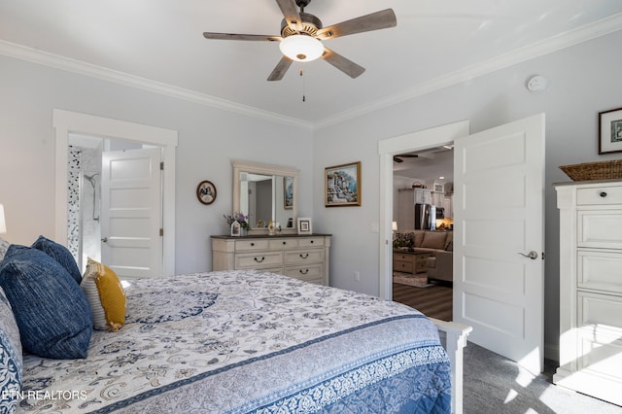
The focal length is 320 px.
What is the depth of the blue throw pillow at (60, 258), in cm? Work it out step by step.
Endpoints: (34, 241), (81, 279)
Actual size: about 27.5 cm
Size in pixels = sqrt((81 - 34)^2 + (279 - 241)^2) = 60 px
Distance = focal length * actual size / size in pixels = 320 * 27.5 / 60 = 146.7 cm
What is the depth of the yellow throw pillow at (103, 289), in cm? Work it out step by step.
Endpoints: (90, 257), (114, 331)
Actual size: about 30.7 cm
Size in pixels = sqrt((114 - 90)^2 + (331 - 257)^2) = 78 px
Distance = focal length * actual size / size in pixels = 320 * 30.7 / 78 = 125.9 cm
